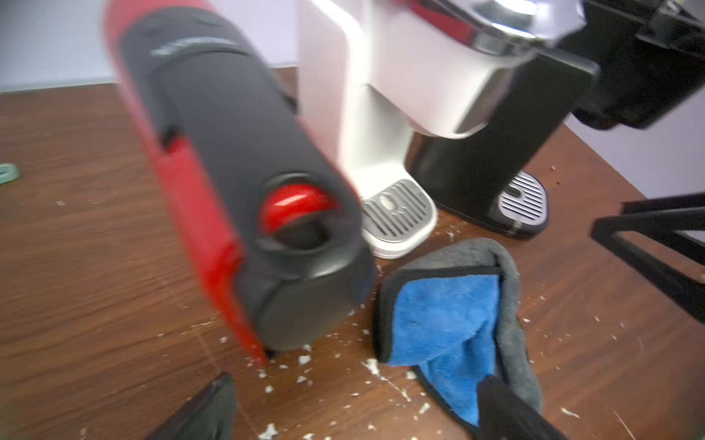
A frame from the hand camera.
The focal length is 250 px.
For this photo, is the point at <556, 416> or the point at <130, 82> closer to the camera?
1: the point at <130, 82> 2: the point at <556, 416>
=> 1
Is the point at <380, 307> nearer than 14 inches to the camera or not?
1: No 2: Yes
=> 2
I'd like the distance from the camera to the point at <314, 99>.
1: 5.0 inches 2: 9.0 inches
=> 2
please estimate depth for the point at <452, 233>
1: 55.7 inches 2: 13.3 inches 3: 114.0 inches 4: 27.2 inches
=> 2
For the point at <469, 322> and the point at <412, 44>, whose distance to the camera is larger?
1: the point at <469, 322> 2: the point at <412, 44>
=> 1
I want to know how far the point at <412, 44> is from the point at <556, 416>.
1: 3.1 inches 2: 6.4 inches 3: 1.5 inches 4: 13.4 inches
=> 4
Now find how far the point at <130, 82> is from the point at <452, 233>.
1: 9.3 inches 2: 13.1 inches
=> 2
